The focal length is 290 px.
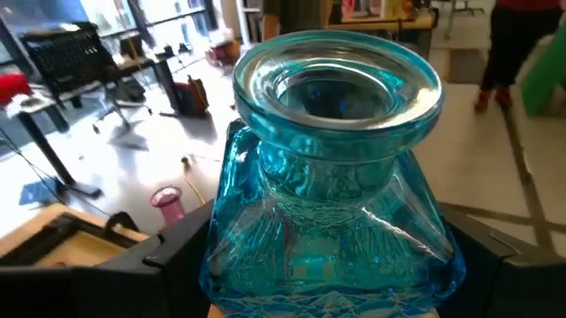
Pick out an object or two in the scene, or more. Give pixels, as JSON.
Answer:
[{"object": "turquoise ribbed glass vase", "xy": [332, 203]}]

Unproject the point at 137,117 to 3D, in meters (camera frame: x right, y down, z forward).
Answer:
(-1.935, -0.524, 3.644)

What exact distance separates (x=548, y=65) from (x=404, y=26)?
1.462m

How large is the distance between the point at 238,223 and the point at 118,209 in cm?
247.6

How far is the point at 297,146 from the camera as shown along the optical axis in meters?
0.065

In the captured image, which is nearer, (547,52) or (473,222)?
(473,222)

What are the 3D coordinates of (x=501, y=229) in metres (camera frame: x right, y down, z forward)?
(1.195, 0.396, 1.596)

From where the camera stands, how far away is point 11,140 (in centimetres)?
294.5

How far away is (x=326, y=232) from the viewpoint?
72 mm

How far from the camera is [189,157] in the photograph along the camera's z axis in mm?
2692

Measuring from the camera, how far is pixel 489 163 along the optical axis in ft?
6.837

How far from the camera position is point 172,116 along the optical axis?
358.0 centimetres

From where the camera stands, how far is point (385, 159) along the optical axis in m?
0.067

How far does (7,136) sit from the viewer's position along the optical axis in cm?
292.1

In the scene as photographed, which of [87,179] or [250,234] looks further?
[87,179]

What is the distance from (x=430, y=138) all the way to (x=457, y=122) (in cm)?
41.1

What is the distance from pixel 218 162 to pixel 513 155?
234.6 cm

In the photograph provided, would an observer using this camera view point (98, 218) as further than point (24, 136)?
No
